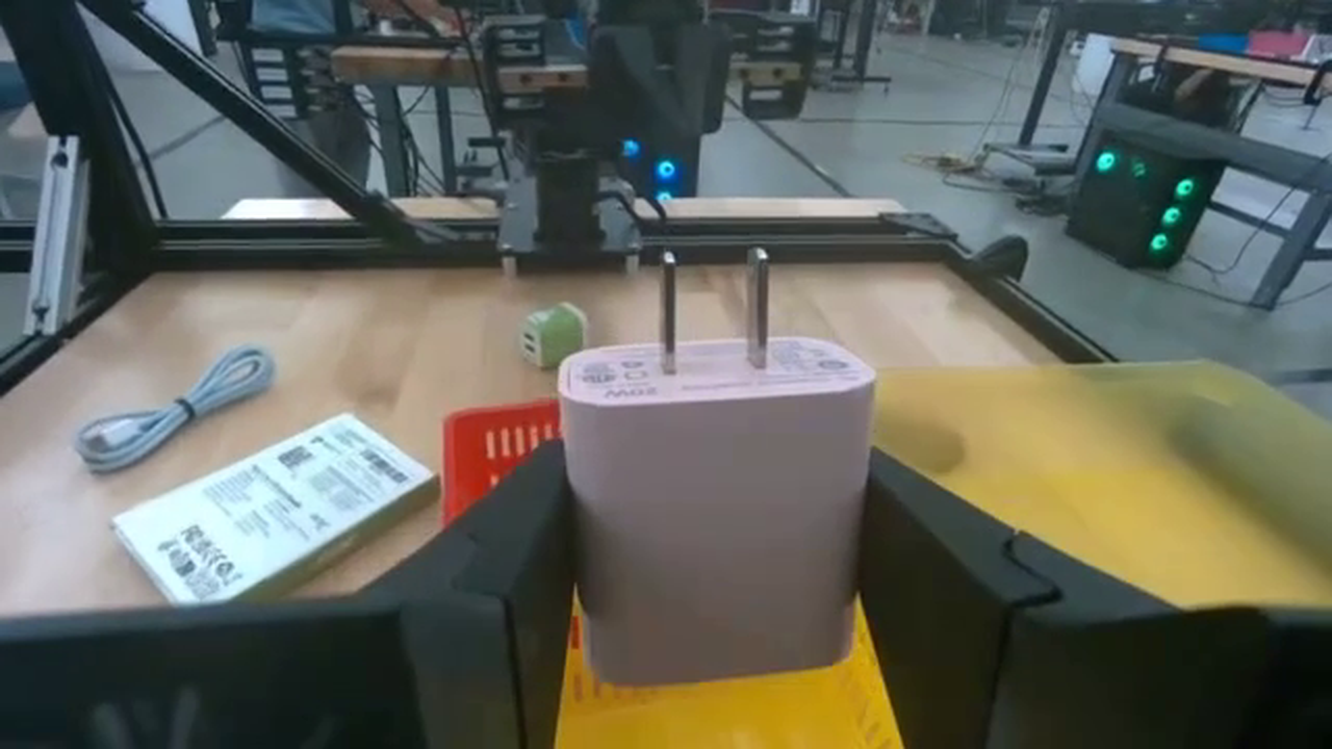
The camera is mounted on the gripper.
Distance of the small green charger block located at [552, 340] from the lens in cm? Round it. Number only. 45
How wide do my fingers need to spread to hold the small green charger block located at [552, 340] in cm? Round it. Number only. 4
How far does the pale pink plug adapter located at [714, 425] lie from the point of view of this shot in cm? Round it. Number only. 8
